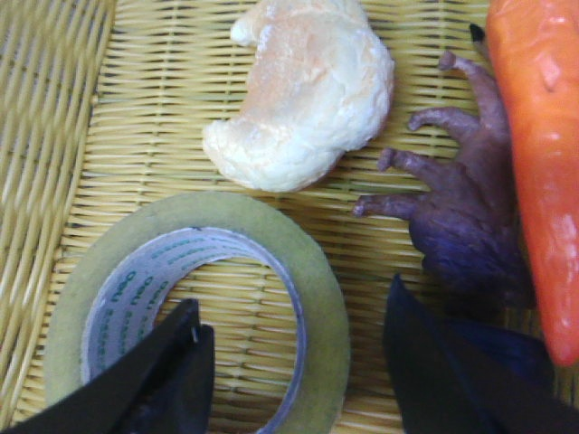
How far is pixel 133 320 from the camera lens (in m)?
0.189

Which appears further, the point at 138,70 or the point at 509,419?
the point at 138,70

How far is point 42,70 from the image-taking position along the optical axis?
0.224 m

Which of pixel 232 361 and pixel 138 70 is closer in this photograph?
pixel 232 361

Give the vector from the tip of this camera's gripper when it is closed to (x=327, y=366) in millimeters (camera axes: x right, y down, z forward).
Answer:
(10, 21, 30)

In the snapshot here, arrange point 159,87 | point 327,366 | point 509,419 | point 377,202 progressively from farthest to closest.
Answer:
point 159,87, point 377,202, point 327,366, point 509,419

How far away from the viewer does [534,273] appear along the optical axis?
15.5cm

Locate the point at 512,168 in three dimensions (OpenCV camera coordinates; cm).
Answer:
(9.0, -1.5, 18.0)

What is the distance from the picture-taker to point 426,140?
8.35 inches

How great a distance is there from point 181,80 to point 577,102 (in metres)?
0.184

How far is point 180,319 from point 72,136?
0.174 m

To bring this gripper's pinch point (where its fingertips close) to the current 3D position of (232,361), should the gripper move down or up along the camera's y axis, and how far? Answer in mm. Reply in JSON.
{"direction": "down", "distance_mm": 38}

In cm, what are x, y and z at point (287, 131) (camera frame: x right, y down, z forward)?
(0.0, -3.1, 18.2)

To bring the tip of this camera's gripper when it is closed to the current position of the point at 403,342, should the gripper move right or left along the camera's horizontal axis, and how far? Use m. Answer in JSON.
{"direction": "right", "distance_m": 0.023}

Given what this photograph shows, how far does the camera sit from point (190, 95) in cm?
24.1

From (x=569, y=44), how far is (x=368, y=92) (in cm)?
7.2

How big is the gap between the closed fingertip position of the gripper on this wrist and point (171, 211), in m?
0.082

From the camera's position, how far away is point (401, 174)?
212 millimetres

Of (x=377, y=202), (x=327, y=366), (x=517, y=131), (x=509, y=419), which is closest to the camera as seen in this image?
(x=509, y=419)

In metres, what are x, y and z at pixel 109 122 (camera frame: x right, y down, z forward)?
(-0.096, -0.045, 0.243)

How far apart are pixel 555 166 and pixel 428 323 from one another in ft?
0.316

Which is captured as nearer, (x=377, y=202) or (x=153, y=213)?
(x=153, y=213)

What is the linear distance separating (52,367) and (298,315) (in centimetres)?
9.2

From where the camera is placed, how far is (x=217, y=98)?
0.238m

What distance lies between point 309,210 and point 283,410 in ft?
0.319

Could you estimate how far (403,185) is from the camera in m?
0.210

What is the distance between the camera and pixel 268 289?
21.1 cm
